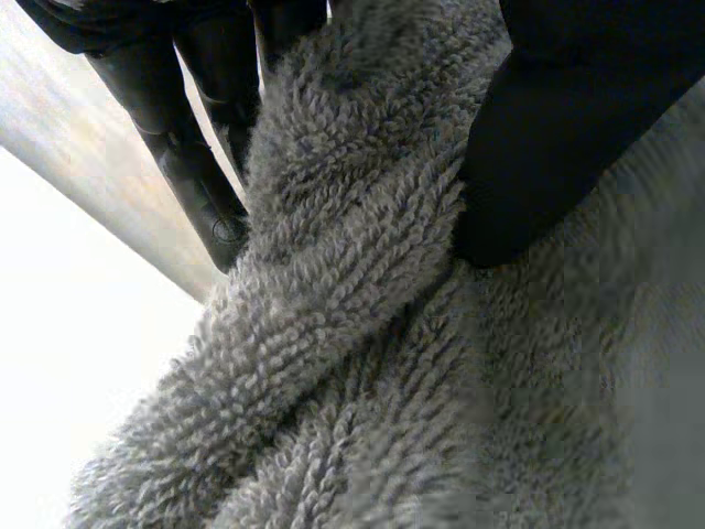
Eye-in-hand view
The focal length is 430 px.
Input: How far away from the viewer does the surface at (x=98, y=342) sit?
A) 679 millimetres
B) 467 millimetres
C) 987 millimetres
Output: B) 467 millimetres
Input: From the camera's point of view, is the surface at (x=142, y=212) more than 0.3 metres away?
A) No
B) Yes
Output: B) Yes
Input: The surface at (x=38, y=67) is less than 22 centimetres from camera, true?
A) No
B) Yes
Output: A) No
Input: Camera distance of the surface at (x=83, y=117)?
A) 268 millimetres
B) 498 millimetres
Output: B) 498 millimetres
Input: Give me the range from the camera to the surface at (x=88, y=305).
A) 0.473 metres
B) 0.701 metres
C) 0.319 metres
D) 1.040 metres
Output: A) 0.473 metres
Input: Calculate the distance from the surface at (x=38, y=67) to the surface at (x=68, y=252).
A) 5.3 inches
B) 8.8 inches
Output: B) 8.8 inches
